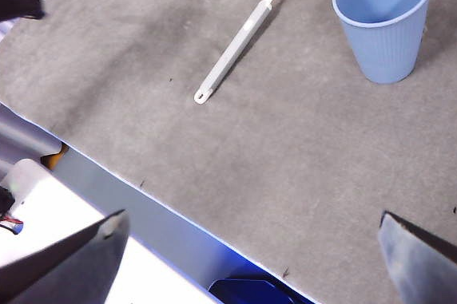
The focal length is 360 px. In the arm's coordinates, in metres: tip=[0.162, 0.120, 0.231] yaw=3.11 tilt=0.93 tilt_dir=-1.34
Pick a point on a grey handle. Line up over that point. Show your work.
Grey handle: at (263, 9)
Spot straight below the gripper: (336, 297)
Gap right in the picture ≈ -0.058 m
Gap up in the picture ≈ 0.358 m
Picture right, in the arm's axes = (cos(yaw), sin(yaw)) = (cos(3.11), sin(3.11)) = (-1.000, 0.032)
Picture up, in the arm's axes = (-sin(yaw), cos(yaw)) = (-0.032, -1.000)
Move = gap right · picture right + gap up · picture up = -0.058 · (-1.000, 0.032) + 0.358 · (-0.032, -1.000) = (0.047, -0.360) m
Goal = tip + move = (0.162, 0.120) + (0.047, -0.360) = (0.209, -0.240) m
Length of the move = √(0.047² + (-0.360)²) = 0.363 m
Already lined up (within 0.02 m)? 0.363 ≥ 0.02, so no
